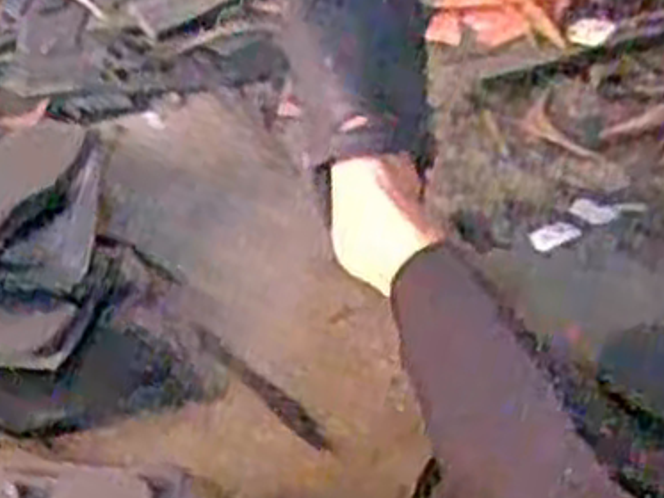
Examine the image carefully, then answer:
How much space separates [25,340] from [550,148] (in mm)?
569

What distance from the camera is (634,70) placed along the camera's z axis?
134.4 centimetres

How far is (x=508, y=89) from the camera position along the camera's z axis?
51.28 inches

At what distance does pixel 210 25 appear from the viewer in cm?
128.4

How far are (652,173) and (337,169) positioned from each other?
0.397 m

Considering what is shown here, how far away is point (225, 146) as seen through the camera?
114.1 centimetres

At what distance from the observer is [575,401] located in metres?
0.914

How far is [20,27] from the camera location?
1355 mm

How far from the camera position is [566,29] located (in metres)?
1.378

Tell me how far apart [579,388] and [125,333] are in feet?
1.034

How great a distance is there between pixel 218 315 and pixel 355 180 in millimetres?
193

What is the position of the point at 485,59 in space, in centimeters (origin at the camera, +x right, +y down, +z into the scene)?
(14.9, -18.6, 134.5)

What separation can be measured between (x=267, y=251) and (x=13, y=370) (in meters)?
0.291

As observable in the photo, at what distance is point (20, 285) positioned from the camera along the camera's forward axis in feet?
2.939

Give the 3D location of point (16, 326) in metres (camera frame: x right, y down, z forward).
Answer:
(-0.220, 0.053, 0.895)

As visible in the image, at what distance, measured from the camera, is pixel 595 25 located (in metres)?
1.407

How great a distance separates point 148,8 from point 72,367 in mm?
570

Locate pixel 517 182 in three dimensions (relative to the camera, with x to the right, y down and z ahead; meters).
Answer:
(0.160, -0.057, 1.185)
